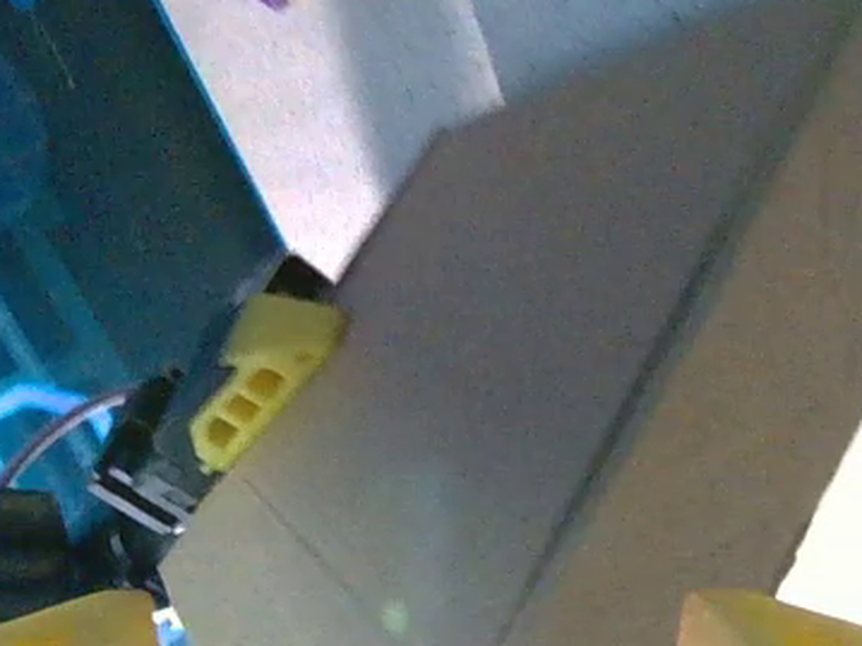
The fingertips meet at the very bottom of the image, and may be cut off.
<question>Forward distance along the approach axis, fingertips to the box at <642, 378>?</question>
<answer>6.6 cm.</answer>
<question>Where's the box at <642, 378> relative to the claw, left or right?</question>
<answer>Right.</answer>
